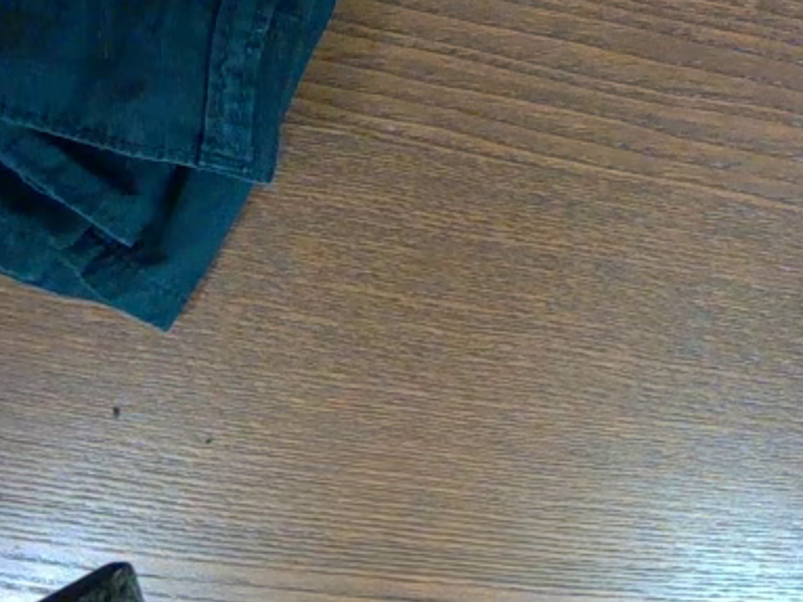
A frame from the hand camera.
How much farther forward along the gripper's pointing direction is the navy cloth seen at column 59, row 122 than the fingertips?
Still 3.9 in.

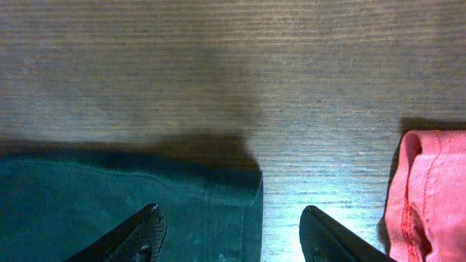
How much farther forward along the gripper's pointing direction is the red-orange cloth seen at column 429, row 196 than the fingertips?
Still 1.3 in.

